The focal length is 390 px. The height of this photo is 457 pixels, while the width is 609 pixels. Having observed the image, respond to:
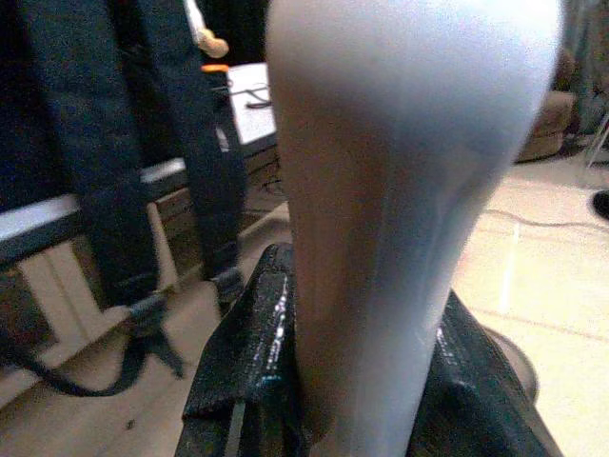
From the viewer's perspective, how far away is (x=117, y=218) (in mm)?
257

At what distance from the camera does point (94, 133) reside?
234 mm

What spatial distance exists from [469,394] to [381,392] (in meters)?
0.012

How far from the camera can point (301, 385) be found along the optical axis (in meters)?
0.063

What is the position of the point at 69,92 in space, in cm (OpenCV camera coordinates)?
(-13.9, -8.0, 22.0)

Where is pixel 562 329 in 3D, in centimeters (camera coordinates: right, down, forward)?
(65.4, 25.8, 98.4)

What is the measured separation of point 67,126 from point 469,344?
0.812ft

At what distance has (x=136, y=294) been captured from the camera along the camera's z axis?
0.290 m

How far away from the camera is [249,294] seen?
6.9cm

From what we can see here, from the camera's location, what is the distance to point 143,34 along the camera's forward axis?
241mm

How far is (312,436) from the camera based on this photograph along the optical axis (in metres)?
0.064

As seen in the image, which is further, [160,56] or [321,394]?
[160,56]

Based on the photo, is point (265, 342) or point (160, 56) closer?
point (265, 342)

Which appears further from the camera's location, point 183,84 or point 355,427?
point 183,84

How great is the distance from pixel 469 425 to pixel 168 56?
10.73 inches

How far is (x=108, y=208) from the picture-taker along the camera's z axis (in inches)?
9.89

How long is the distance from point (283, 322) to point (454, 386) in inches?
1.06

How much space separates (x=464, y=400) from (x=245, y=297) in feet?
0.126

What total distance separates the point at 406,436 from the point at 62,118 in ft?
0.808

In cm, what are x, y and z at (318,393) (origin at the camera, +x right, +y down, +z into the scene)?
(0.1, 2.6, 6.0)

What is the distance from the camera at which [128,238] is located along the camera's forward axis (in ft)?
0.873
